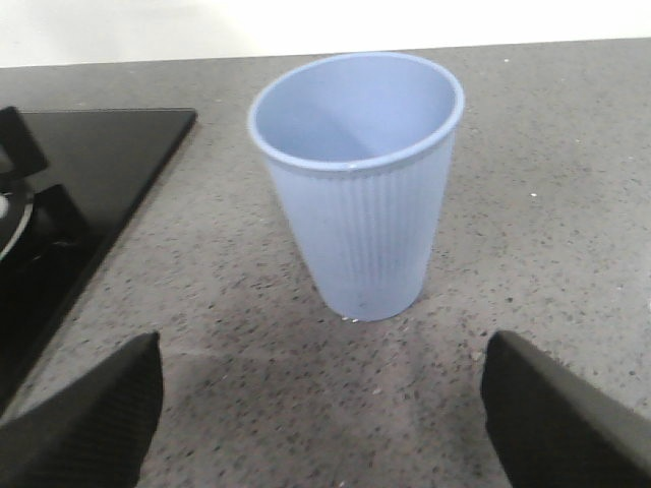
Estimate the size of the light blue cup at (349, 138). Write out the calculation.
Real size ≈ 10.8 cm
Endpoints: (317, 286), (368, 53)
Size in pixels = √((368 - 317)² + (286 - 53)²) = 239 px
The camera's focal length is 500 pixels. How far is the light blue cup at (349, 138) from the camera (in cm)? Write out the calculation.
Depth = focal length · real size / size in pixels = 500 · 10.8 / 239 = 22.6 cm
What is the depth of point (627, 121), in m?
0.334
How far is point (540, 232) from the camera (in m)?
0.274
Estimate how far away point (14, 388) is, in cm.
24.3
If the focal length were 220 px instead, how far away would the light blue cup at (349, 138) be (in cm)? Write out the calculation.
Depth = focal length · real size / size in pixels = 220 · 10.8 / 239 = 9.9 cm
